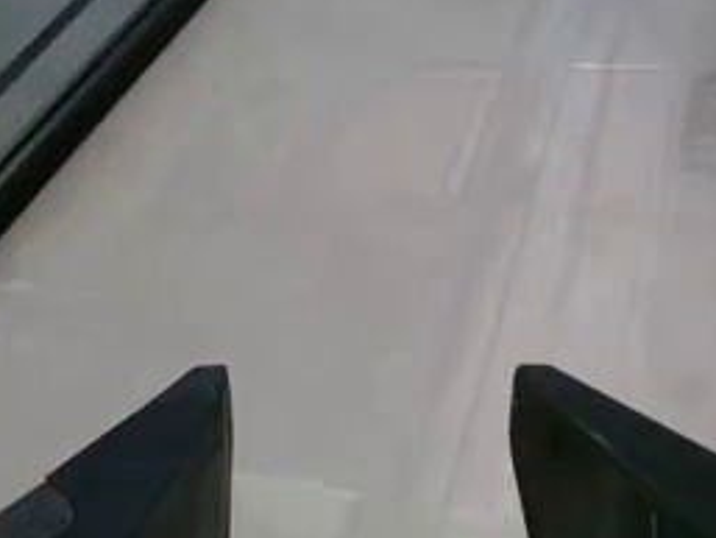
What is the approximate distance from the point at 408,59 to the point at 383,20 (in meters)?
0.044

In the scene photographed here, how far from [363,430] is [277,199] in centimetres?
13.2

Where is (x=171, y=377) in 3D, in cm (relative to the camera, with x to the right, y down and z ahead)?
(-7.0, 4.1, 33.4)

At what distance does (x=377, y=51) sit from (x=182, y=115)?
107 mm

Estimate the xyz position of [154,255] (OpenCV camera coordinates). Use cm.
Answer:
(-8.8, -0.6, 38.5)

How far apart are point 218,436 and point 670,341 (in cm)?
25.3

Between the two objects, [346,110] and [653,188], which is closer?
[653,188]

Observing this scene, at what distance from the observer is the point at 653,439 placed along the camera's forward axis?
3.41 inches

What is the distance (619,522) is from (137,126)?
41.2 cm

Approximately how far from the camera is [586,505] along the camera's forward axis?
0.087 meters

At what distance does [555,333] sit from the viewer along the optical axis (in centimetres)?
32.4

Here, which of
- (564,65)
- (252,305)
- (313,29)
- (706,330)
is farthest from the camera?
(313,29)

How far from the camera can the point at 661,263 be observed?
0.340 meters

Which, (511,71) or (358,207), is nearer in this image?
(358,207)

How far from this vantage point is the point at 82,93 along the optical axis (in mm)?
465

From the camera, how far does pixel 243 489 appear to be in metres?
0.295

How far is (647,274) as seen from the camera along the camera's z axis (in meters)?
0.337

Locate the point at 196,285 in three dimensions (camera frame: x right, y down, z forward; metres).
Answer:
(-0.067, 0.007, 0.367)

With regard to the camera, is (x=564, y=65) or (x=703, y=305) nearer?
(x=703, y=305)

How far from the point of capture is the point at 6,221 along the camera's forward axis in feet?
1.361

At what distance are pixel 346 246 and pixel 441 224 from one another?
4.0cm

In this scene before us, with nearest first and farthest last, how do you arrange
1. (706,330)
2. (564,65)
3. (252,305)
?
1. (706,330)
2. (252,305)
3. (564,65)

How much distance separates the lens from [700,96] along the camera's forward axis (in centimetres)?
40.6
